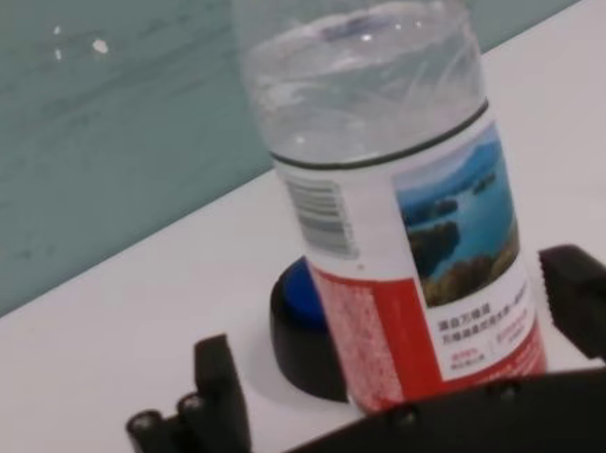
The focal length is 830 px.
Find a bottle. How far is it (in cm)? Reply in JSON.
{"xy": [361, 53], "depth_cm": 20.8}
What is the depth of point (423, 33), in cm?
21.0
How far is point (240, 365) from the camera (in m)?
0.37
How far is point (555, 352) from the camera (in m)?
0.32
